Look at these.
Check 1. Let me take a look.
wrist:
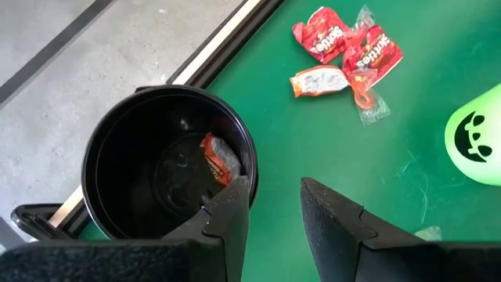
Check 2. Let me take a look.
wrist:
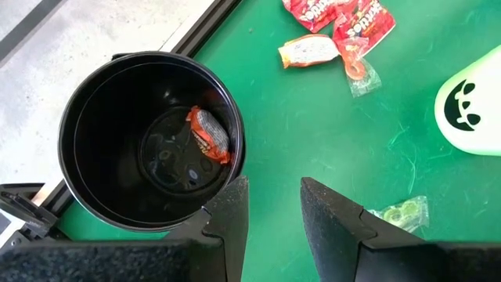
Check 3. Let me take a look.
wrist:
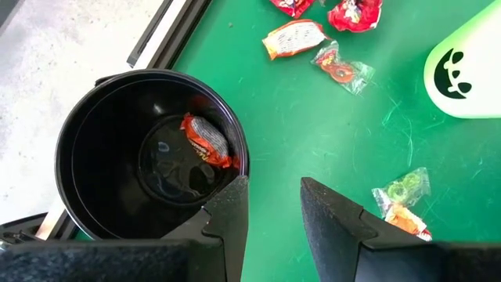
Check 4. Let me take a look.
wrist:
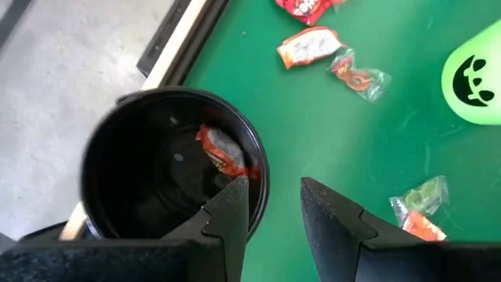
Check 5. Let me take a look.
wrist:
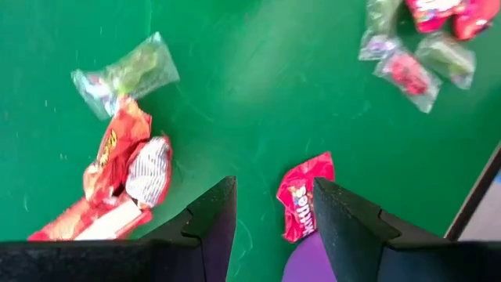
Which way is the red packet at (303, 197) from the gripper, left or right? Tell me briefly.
Looks like right.
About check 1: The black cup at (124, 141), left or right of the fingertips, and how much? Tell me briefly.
139mm left to line up with the black cup at (124, 141).
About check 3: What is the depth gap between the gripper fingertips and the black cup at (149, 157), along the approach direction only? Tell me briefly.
184mm or so.
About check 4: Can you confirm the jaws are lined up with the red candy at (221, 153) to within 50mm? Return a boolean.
false
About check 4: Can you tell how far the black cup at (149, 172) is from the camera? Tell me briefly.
I'd estimate 297mm.
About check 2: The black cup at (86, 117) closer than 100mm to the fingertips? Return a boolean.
false
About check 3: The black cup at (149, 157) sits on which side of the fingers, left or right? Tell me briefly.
The answer is left.
